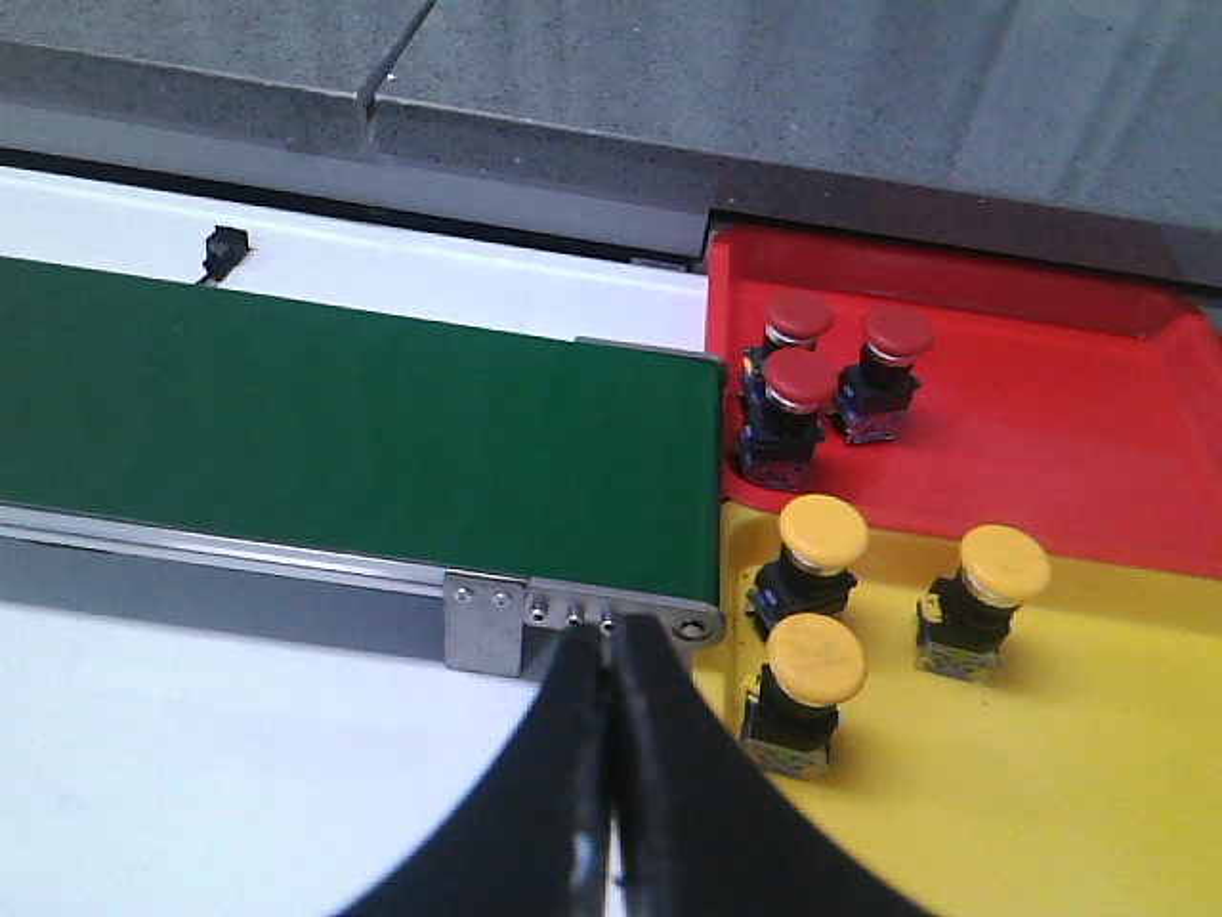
Toward the round red button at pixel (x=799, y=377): must the yellow tray at pixel (x=1054, y=788) shift left or right in the frame?
left
Measured from the camera's view, what's the offset of the red tray at pixel (x=1066, y=419) from the yellow tray at pixel (x=1054, y=788) in left/right, up/down and forward/back? In meters, please. Positive means right and down and forward.
[0.09, -0.16, 0.17]
To get the yellow tray at pixel (x=1054, y=788) to the round red button, which way does it have to go in the frame: down or up?
up
